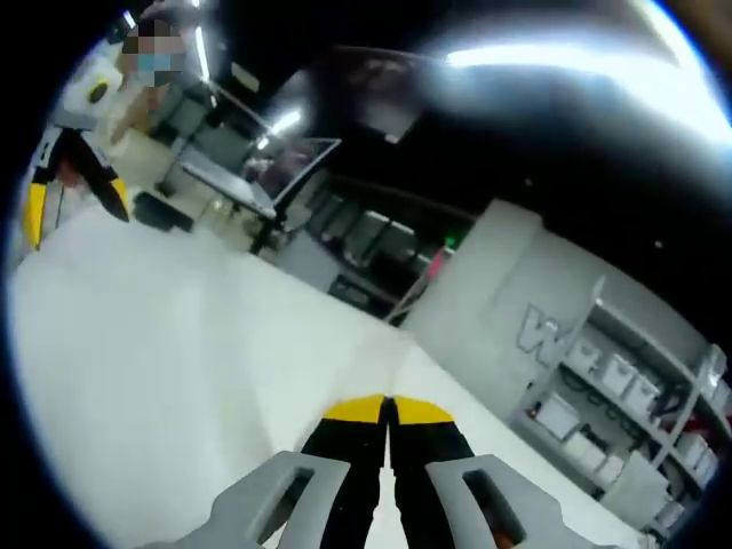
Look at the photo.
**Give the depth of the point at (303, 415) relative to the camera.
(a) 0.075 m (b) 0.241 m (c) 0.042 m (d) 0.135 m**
b

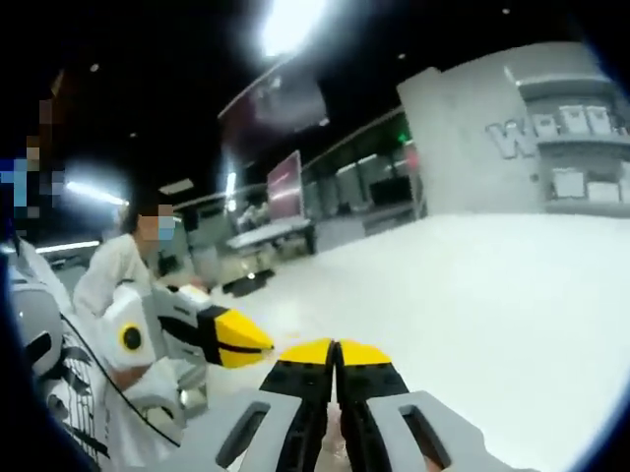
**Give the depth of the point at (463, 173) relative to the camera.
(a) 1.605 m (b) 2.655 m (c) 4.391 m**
b

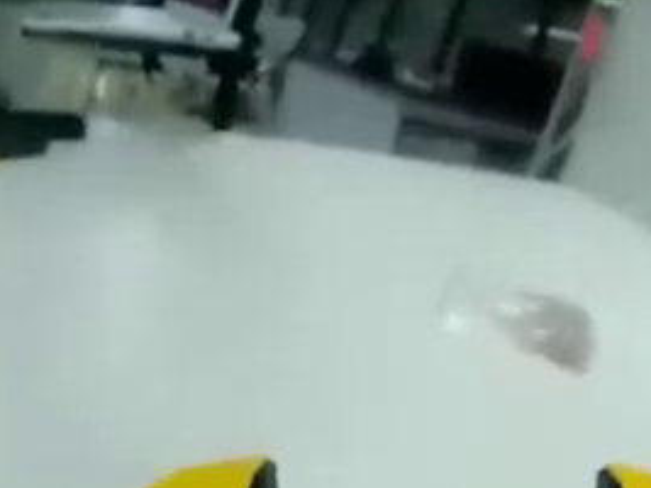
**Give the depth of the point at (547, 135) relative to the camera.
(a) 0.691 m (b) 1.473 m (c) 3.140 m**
c

